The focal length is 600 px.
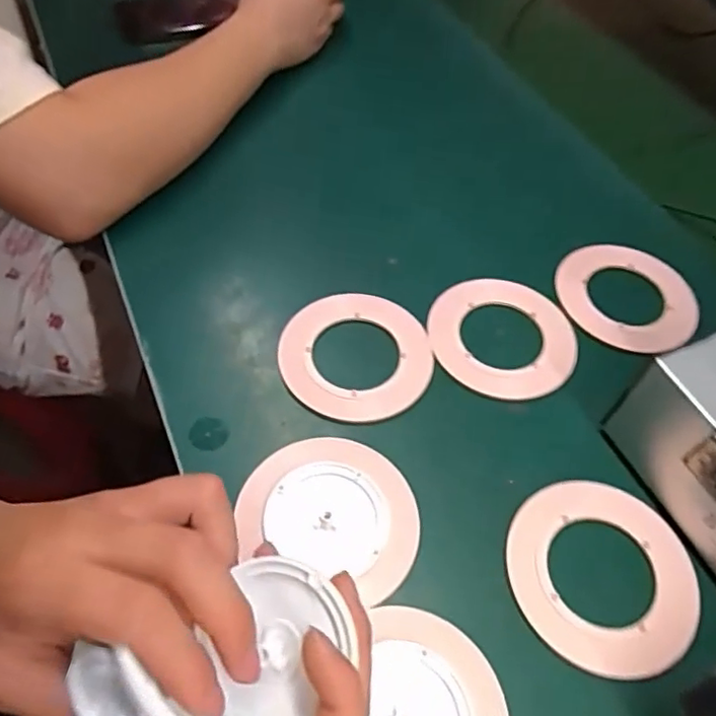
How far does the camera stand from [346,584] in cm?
23.5

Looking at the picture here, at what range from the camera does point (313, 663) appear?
205 millimetres

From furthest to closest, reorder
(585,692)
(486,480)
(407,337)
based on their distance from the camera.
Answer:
(407,337) → (486,480) → (585,692)

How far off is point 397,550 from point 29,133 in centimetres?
35.4

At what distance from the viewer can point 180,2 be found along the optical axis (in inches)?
28.14

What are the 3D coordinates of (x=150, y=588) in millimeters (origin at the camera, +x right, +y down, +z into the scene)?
(-70, 78, 203)

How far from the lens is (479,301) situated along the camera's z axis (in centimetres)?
43.7

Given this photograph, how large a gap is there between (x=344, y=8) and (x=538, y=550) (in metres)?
0.570

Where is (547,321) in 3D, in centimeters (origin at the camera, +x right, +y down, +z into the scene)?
(13.6, -2.6, 43.0)

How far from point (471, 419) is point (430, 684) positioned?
0.156m

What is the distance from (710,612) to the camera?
0.321 m

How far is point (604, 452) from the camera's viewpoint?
0.372 m

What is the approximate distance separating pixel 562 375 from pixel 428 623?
188 mm

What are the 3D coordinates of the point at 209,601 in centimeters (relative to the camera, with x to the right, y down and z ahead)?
(-5.2, 8.5, 21.0)

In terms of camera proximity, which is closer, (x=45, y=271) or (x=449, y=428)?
(x=449, y=428)

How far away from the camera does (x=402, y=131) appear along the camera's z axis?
0.628m

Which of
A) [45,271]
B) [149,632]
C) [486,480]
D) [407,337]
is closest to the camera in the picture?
[149,632]

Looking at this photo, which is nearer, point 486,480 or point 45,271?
point 486,480

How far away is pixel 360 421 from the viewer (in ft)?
1.246

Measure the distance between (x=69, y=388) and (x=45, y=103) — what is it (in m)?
0.366

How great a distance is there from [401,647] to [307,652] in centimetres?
11.0

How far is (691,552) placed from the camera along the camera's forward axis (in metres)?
0.340

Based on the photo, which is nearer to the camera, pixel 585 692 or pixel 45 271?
pixel 585 692
